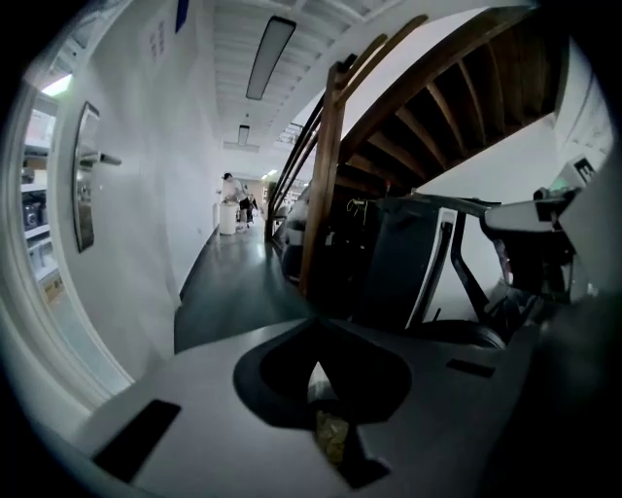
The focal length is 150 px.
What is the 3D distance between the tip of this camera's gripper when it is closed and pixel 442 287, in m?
0.68

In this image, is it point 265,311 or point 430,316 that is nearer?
point 430,316

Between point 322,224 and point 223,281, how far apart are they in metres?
1.27

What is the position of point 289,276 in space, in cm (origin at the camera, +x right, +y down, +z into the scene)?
(-29.4, 34.7, 173.5)

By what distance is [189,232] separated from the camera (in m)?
1.39

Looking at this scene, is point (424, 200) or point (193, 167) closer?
point (424, 200)

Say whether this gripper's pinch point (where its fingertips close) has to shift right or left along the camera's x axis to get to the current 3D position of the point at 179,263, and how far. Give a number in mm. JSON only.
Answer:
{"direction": "left", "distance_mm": 1242}

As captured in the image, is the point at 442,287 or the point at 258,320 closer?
the point at 442,287

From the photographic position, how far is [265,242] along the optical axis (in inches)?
123.59

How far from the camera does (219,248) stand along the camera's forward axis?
239.5 cm

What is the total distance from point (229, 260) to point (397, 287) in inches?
85.62

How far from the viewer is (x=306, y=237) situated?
1346mm

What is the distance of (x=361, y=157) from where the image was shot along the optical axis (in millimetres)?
1172

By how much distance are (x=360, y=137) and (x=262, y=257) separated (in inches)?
82.48

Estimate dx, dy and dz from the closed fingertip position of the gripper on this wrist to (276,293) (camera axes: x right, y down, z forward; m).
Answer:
(-0.395, 0.422, 1.365)

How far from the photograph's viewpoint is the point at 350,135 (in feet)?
3.22

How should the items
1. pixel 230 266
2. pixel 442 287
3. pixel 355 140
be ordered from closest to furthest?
1. pixel 442 287
2. pixel 355 140
3. pixel 230 266

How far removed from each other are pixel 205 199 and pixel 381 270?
283.8cm

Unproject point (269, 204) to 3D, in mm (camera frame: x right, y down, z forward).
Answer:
(-866, -855, 2776)

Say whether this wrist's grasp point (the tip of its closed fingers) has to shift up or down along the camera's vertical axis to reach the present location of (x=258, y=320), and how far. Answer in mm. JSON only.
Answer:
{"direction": "down", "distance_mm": 534}

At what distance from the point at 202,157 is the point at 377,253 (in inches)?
98.97

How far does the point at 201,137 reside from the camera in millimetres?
1371

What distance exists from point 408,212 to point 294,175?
1.51 metres

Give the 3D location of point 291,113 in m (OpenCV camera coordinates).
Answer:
(-0.381, -2.286, 1.961)

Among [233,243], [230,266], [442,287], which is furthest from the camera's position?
[233,243]

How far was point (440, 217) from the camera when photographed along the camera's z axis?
1.633 feet

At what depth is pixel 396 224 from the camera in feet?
2.15
